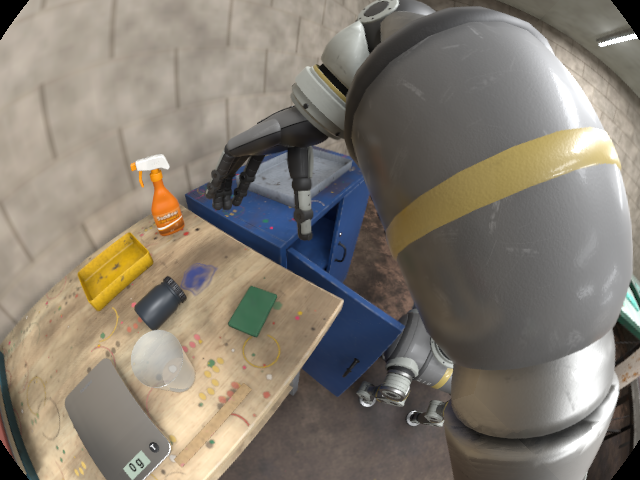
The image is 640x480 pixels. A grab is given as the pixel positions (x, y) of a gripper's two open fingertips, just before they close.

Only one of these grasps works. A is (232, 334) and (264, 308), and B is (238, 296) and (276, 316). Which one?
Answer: B

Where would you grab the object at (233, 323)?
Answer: [[234, 304], [273, 319]]

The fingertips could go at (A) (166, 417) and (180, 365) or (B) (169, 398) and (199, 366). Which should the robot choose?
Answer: B

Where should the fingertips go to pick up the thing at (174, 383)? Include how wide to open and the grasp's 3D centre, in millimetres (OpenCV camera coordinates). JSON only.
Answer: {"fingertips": [[168, 399], [198, 357]], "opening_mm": 86, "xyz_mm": [-199, 201, 245]}

